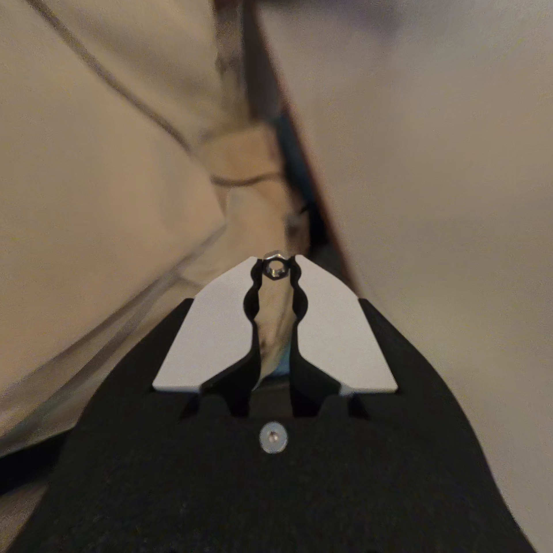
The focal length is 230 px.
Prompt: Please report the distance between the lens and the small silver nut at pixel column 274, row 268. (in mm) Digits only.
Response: 144

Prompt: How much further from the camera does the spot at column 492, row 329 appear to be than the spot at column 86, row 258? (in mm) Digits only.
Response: 40

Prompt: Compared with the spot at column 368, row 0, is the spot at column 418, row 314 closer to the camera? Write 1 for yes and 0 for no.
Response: 1

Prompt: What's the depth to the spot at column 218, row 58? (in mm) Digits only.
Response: 259

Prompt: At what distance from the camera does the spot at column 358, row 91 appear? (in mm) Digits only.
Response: 250

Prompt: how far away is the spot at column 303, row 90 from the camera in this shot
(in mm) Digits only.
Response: 262

